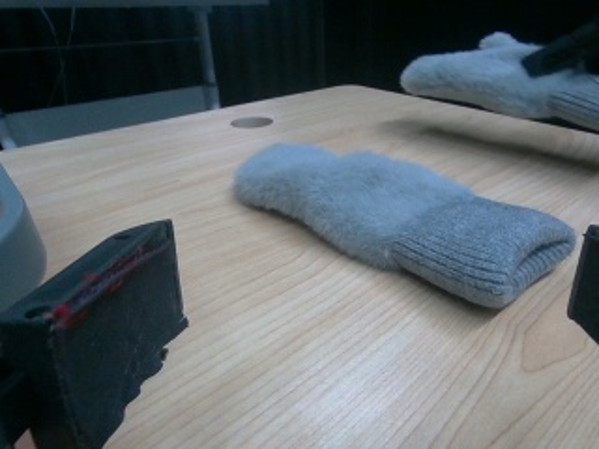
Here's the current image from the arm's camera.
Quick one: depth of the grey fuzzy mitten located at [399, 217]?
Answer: About 0.227 metres
